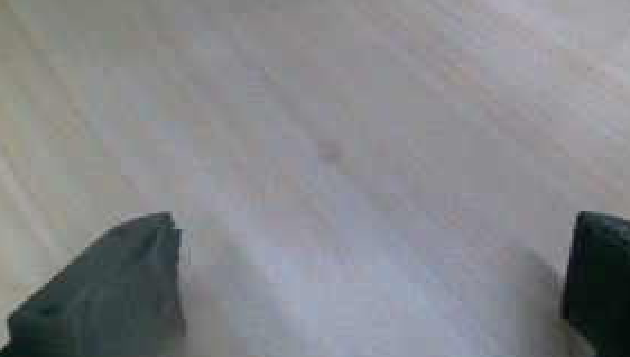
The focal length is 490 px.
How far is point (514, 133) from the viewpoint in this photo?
12.3 cm

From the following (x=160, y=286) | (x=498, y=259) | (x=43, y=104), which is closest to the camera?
(x=160, y=286)

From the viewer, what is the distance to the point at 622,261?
7.3 centimetres

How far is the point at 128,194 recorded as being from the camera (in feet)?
0.384

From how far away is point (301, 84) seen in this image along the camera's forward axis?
0.134m

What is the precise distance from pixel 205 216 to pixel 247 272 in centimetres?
1.8

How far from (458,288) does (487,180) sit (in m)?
0.029

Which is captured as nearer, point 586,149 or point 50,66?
point 586,149

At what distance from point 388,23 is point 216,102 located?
0.184 ft

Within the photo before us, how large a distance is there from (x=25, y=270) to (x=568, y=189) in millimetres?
125

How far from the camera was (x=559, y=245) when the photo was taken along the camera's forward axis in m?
0.106

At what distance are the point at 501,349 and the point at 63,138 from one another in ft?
0.379

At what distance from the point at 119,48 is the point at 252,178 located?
0.202 feet

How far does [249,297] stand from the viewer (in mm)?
102

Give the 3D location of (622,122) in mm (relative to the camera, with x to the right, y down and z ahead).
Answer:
(79, -14, 124)

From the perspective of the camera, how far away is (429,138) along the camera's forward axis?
0.123 meters

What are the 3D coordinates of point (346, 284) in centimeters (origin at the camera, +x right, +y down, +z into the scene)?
(0.7, 2.3, 10.3)

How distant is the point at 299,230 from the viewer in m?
0.110

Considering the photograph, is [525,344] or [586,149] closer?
[525,344]

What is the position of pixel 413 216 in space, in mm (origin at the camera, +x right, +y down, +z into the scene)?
(23, 9, 111)

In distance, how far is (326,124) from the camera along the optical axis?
127mm

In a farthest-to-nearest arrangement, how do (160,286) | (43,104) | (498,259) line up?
1. (43,104)
2. (498,259)
3. (160,286)

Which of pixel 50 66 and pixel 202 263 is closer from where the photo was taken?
pixel 202 263
